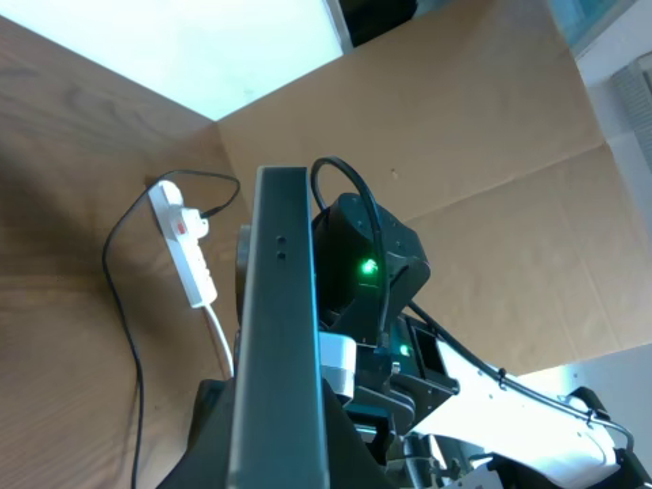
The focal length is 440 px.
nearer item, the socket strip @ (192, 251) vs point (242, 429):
point (242, 429)
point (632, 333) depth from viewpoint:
37 in
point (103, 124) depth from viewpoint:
25 in
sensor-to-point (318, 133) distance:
42 in
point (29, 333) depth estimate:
15 in
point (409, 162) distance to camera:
40 in
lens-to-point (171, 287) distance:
26 in
